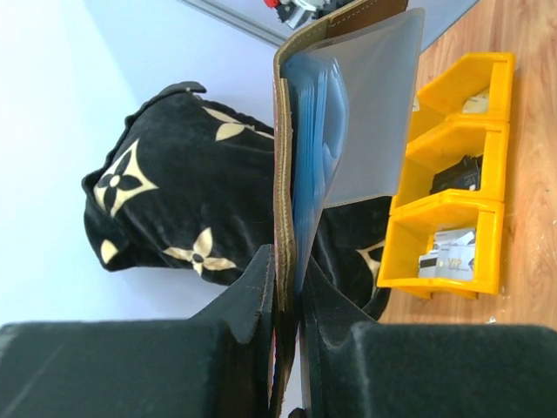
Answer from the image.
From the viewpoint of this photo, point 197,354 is 0.04 meters away.
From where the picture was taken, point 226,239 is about 0.70 meters away.
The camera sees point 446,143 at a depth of 0.57 meters.
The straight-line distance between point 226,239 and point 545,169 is 0.51 meters.
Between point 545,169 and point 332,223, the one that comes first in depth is point 545,169.
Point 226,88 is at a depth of 0.98 meters.
